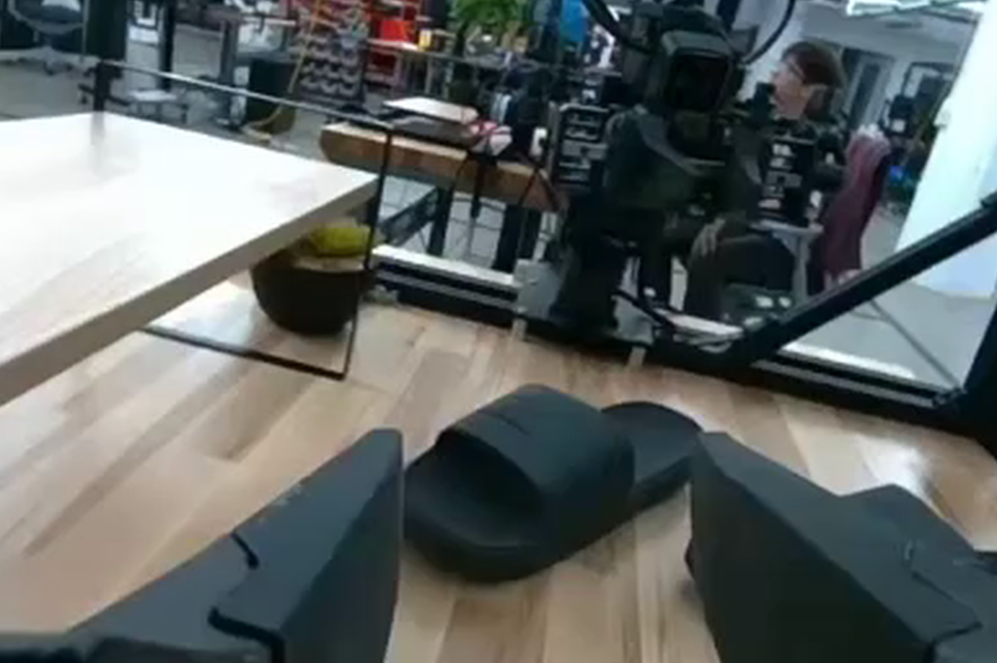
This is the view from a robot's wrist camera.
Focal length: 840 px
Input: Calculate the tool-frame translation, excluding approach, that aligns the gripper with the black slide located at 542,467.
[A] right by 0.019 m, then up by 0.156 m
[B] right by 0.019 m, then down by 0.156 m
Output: B
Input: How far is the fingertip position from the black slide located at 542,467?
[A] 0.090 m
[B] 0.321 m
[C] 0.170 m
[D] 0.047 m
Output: B
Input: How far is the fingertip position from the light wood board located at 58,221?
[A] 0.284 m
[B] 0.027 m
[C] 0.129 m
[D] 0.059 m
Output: A
